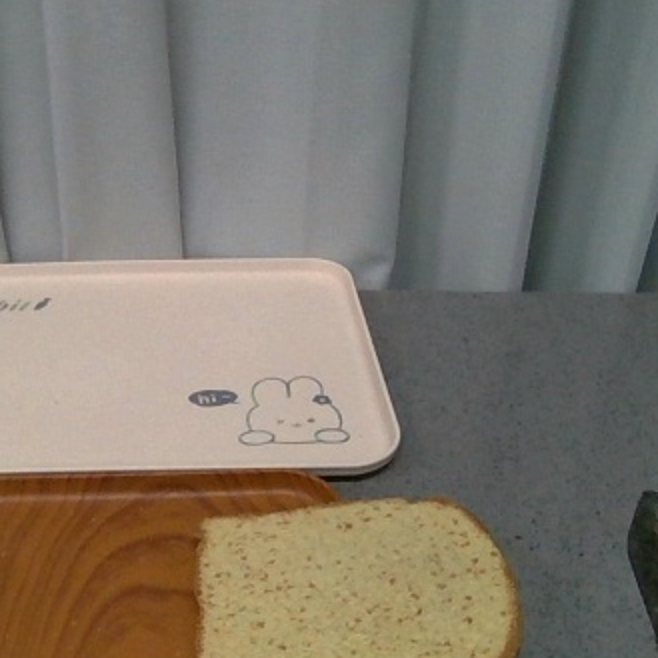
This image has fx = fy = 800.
**Question:** If the brown wood-grain tray located at <81, 645> were pushed sideways toward the image's middle, would it go left or right?
A. right B. left
**Answer:** A

**Question:** If the image centre were the origin and the x-axis pointed right, would the brown wood-grain tray located at <81, 645>'s x value be positive or negative?
A. negative B. positive
**Answer:** A

